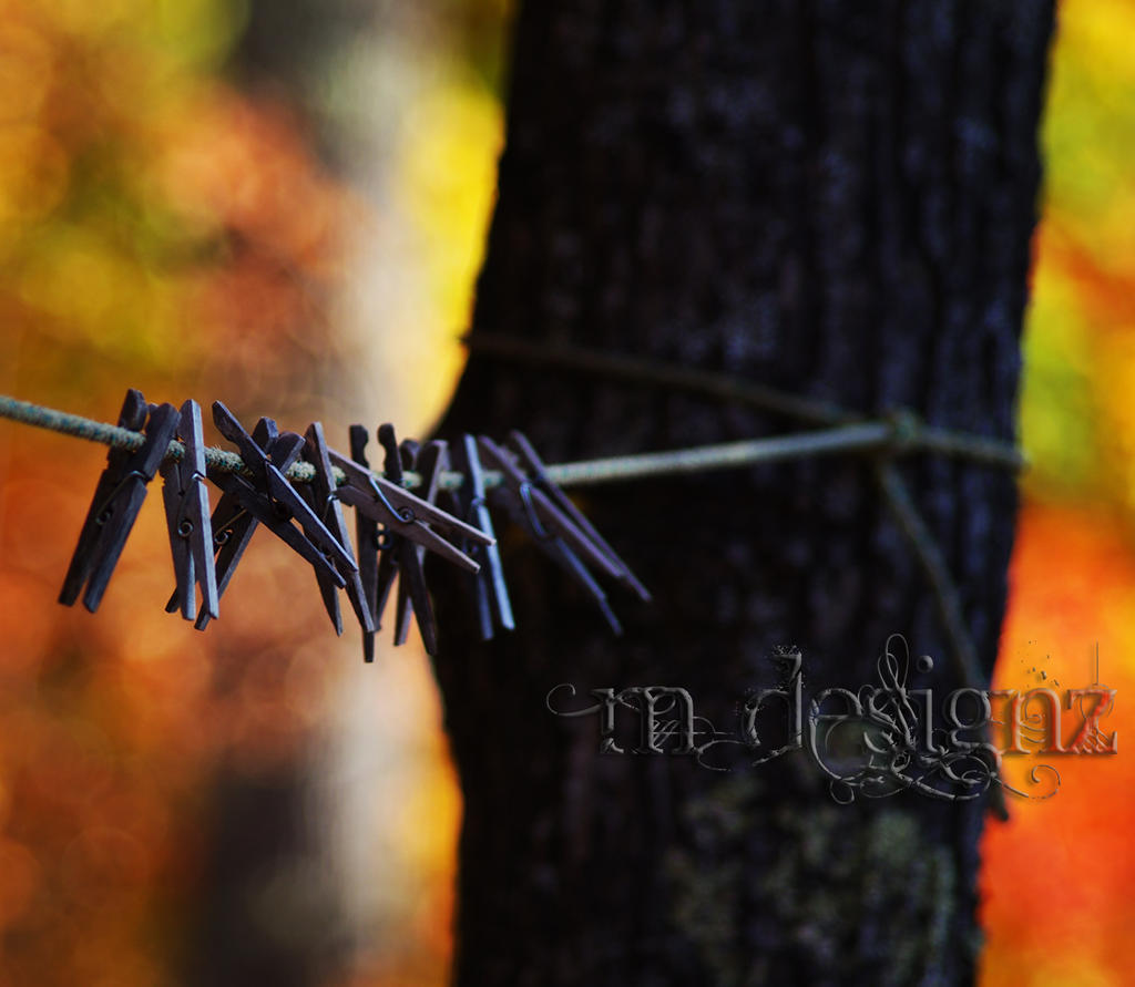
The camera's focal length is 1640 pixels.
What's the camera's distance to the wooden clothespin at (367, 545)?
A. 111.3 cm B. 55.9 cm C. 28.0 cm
B.

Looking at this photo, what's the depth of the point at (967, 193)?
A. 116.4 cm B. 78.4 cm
B.

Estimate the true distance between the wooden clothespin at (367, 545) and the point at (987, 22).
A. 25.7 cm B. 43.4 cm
B.

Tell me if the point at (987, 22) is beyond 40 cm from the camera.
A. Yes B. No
A.

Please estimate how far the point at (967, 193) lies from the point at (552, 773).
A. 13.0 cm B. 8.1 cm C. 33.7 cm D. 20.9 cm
C.

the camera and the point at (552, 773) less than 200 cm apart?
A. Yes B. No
A.

